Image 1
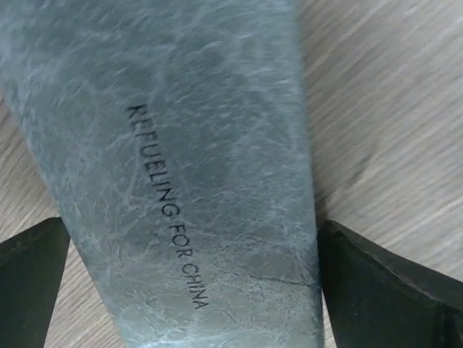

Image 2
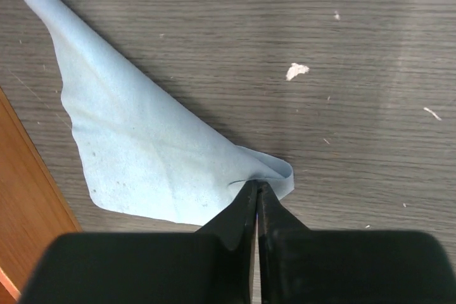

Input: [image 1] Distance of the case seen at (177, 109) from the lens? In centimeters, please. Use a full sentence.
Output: Looking through the camera, the case seen at (177, 109) is about 9.7cm away.
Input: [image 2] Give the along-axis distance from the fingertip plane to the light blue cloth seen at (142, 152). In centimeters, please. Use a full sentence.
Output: In the gripper's forward direction, the gap from the tips to the light blue cloth seen at (142, 152) measures 1.7cm.
